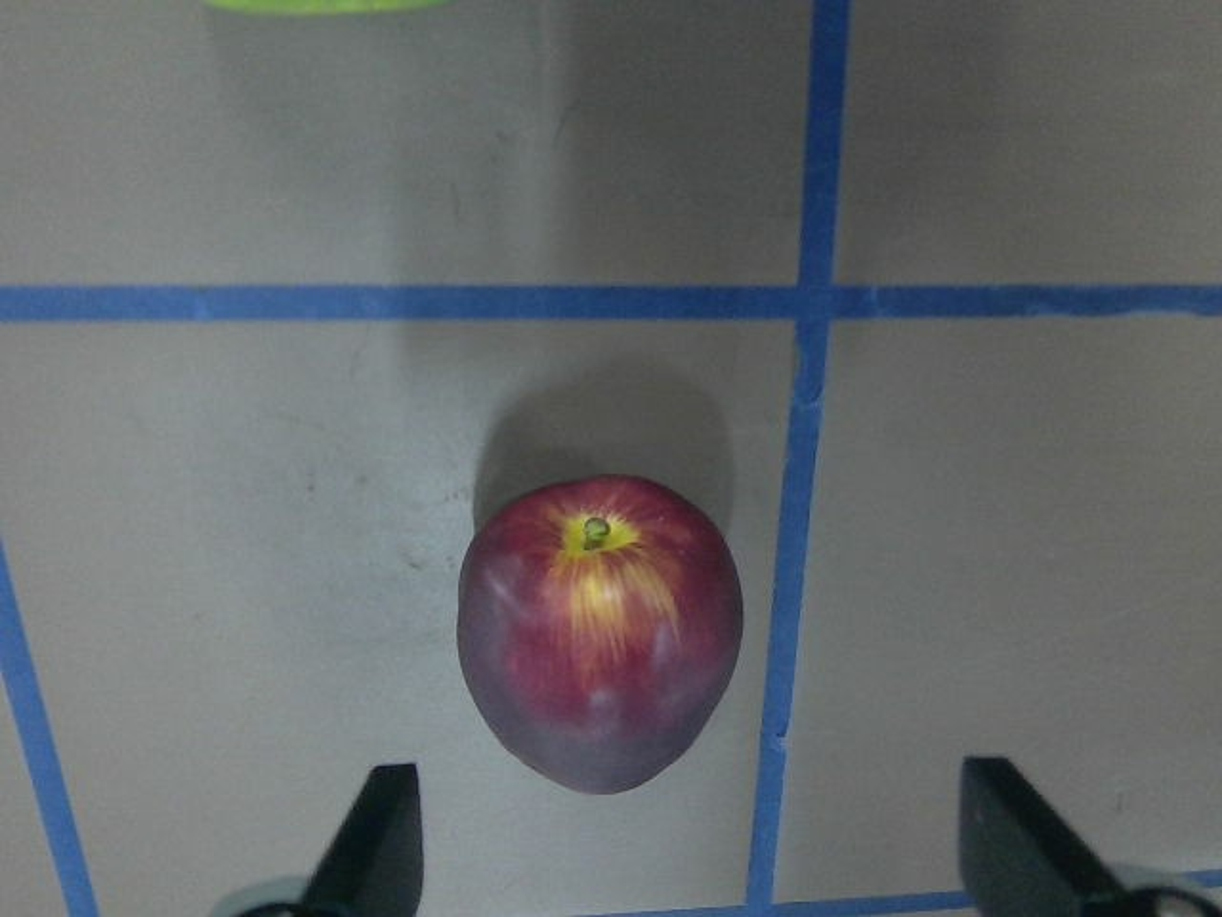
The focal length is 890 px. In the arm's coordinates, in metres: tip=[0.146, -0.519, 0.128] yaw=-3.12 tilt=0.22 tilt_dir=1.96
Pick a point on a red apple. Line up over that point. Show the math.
Red apple: pixel (600, 597)
Going straight down, the gripper lands at: (646, 614)
Offset right in the image ~ -0.011 m
Offset up in the image ~ 0.004 m
Image right, in the arm's axes = (cos(yaw), sin(yaw)) = (cos(-3.12), sin(-3.12)) = (-1.000, -0.022)
Image up, in the arm's axes = (-sin(yaw), cos(yaw)) = (0.022, -1.000)
Move = offset right * image right + offset up * image up = -0.011 * (-1.000, -0.022) + 0.004 * (0.022, -1.000) = (0.011, -0.004) m
New position = tip + move = (0.146, -0.519) + (0.011, -0.004) = (0.157, -0.523) m
Distance to move = sqrt(0.011**2 + (-0.004)**2) = 0.012 m
Lined up to begin with (within 0.02 m)? 0.012 < 0.02, so yes
